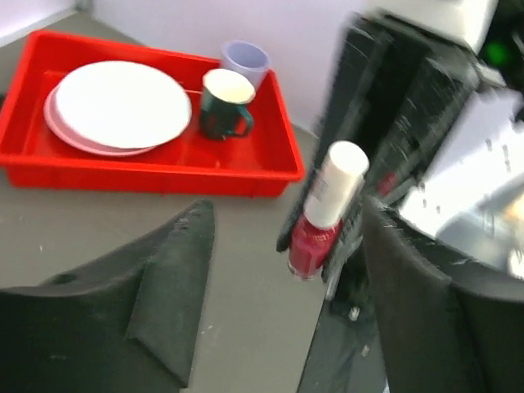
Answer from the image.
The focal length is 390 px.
<question>Is the red tray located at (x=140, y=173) right of the gripper or left of it?</question>
<answer>left</answer>
<question>How much approach distance remains between the fingertips and the red tray?</question>
<answer>9.8 in</answer>
